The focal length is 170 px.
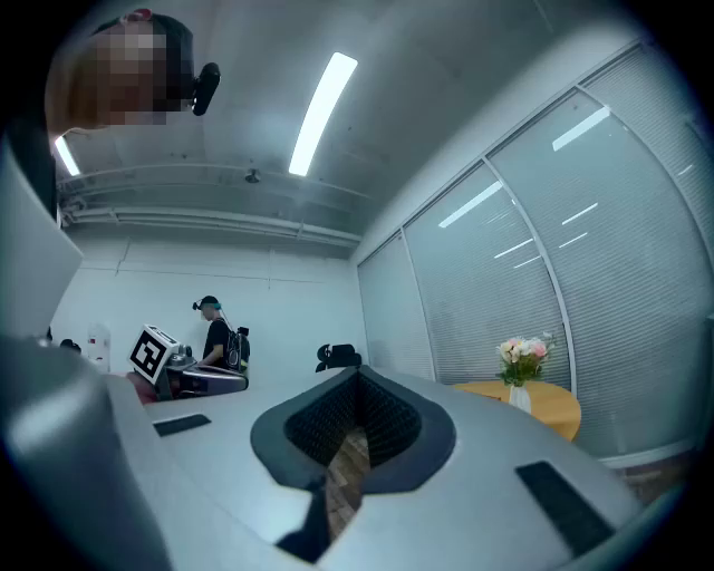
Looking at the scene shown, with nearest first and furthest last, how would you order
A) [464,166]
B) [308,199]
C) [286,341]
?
[464,166]
[286,341]
[308,199]

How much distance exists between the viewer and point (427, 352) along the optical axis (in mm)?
1460

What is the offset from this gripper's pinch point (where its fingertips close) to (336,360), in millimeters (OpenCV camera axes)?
(-288, 988, 2067)

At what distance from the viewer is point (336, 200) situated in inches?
100.85

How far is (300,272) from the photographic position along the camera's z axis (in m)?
2.456

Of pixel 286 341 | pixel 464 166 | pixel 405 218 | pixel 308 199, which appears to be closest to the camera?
pixel 464 166

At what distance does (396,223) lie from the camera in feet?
6.301

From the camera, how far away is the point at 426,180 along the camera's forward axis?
152.5cm

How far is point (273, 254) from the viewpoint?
7.785 feet

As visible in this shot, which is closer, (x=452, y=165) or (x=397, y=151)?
(x=452, y=165)

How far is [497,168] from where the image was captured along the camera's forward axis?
91.2 centimetres

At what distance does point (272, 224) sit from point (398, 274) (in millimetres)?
1733

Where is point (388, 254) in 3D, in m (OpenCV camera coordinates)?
(0.383, -0.370, 2.057)

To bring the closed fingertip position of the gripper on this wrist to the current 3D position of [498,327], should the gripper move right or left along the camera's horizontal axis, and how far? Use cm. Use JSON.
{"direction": "right", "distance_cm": 97.7}

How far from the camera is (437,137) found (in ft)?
4.424

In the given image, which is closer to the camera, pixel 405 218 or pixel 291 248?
pixel 405 218

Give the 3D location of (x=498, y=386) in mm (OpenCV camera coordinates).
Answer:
(890, 649, 790)

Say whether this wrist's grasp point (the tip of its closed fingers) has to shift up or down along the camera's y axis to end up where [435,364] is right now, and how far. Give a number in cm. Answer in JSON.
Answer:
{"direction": "down", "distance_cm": 67.5}

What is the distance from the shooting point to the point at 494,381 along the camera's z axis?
87.8cm

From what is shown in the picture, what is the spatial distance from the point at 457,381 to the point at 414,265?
115.6cm

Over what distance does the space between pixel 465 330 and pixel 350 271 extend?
1.995 meters

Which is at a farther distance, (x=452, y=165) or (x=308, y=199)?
(x=308, y=199)

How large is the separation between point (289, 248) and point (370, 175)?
1691 millimetres

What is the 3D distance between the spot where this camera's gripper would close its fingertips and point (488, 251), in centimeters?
137.8

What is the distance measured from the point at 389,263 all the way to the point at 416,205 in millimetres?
735

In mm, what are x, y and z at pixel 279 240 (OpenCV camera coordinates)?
(-1248, -704, 2495)

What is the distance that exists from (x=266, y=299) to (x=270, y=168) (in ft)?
6.041
